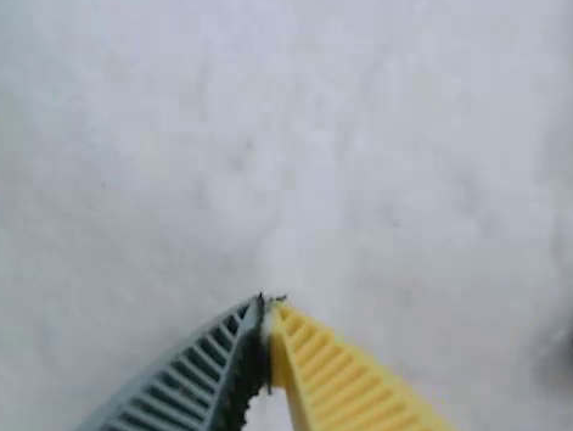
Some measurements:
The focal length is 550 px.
If I drew a straight line from the surface at (x=333, y=246) to the surface at (x=269, y=297), how long would it be?
Answer: 0.022 m
Estimate, in the real 3D scene, the distance from the surface at (x=550, y=270) to the surface at (x=319, y=309).
A) 0.064 m B) 0.295 m C) 0.633 m D) 0.137 m
Answer: A
Please tell me the depth of the surface at (x=63, y=48) as seen from the camera.
A) 0.674 m B) 0.151 m C) 0.319 m
Answer: B
Depth reading at the surface at (x=333, y=246)?
A) 0.073 m B) 0.148 m C) 0.036 m
Answer: B
Let me know the depth of the surface at (x=269, y=297).
A) 1.110 m B) 0.146 m C) 0.564 m D) 0.286 m
Answer: B
Where along the depth axis is the surface at (x=393, y=67), counting from the camera?
A) 0.153 m B) 0.305 m C) 0.077 m D) 0.038 m
Answer: A
Less than 0.3 m from the camera: is that where the surface at (x=550, y=270) is?
A) Yes B) No
Answer: A
